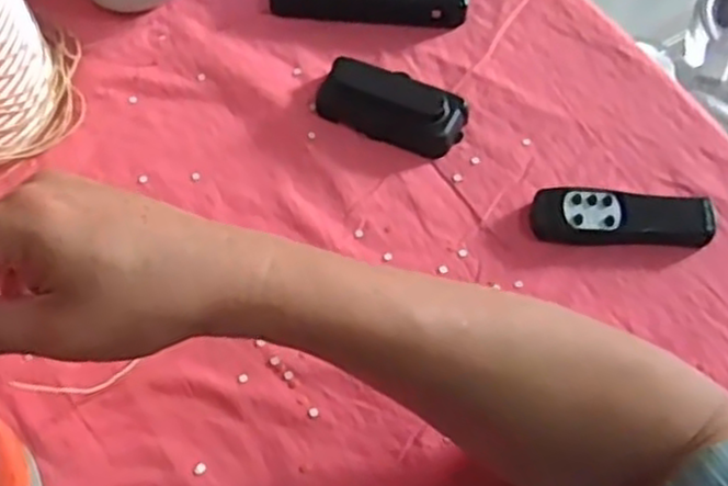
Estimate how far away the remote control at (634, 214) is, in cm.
52.9
